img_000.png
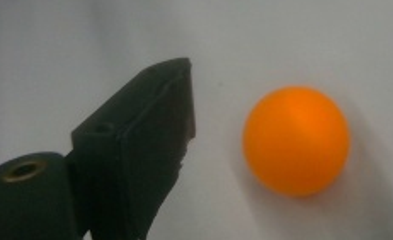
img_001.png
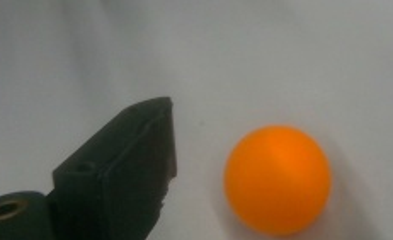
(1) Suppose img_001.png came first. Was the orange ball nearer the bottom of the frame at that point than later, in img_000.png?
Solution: yes
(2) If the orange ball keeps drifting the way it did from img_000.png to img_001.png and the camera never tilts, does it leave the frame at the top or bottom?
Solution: bottom
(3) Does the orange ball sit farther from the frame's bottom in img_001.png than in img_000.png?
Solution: no
